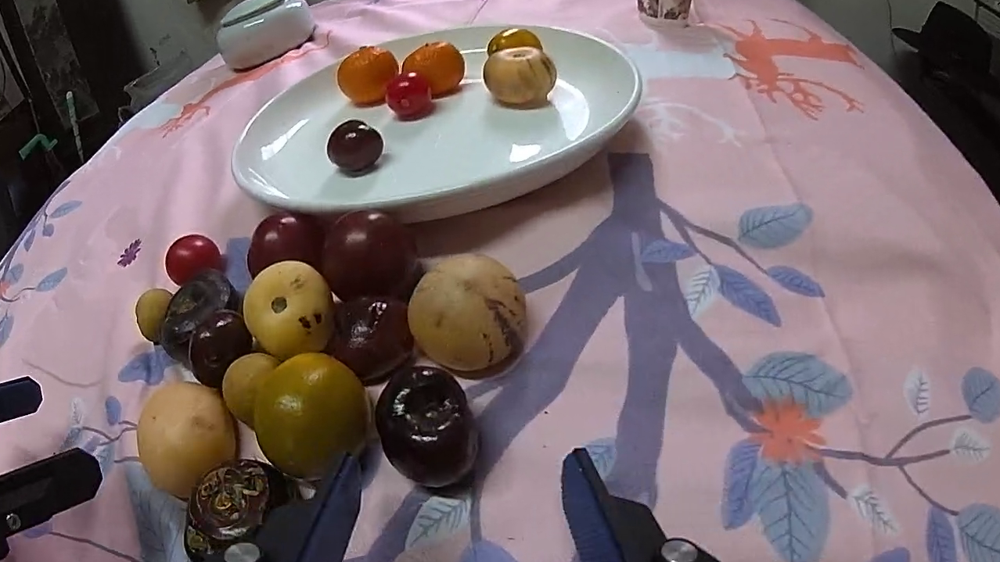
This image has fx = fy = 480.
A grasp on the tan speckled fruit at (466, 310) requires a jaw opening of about 0.040 m.
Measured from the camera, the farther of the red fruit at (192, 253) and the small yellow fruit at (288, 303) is the red fruit.
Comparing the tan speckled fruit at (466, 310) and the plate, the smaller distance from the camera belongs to the tan speckled fruit.
